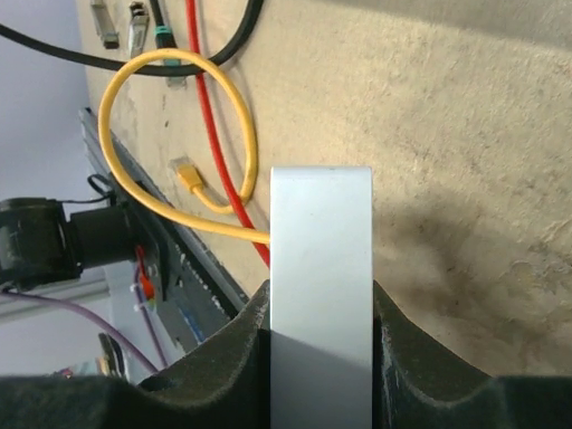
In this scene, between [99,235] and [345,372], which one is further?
[99,235]

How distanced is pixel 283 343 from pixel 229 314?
0.265 metres

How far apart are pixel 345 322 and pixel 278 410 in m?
0.023

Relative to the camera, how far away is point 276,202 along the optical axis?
10.6cm

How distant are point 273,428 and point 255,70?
20.0cm

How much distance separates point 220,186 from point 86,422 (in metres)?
0.304

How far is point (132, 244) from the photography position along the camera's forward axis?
537 mm

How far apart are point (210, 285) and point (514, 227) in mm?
286

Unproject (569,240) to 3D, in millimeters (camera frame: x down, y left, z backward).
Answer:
(7, -75, -122)

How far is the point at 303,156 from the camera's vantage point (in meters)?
0.233

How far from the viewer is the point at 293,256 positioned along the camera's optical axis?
104 millimetres

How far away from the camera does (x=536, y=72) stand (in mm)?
123

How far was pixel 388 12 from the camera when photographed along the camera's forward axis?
0.547 ft

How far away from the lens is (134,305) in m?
0.699

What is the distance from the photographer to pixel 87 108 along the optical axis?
752 mm

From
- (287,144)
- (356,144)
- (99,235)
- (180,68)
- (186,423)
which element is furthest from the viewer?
(99,235)

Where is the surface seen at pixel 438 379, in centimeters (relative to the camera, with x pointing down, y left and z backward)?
(2.5, -2.4, -7.2)

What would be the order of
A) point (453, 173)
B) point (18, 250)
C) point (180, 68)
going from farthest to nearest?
point (18, 250) → point (180, 68) → point (453, 173)

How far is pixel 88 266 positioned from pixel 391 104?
17.33 inches

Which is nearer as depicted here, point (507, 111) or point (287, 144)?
point (507, 111)

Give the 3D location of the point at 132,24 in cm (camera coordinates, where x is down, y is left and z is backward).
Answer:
(-15.2, 12.2, -40.6)

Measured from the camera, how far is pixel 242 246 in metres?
0.320
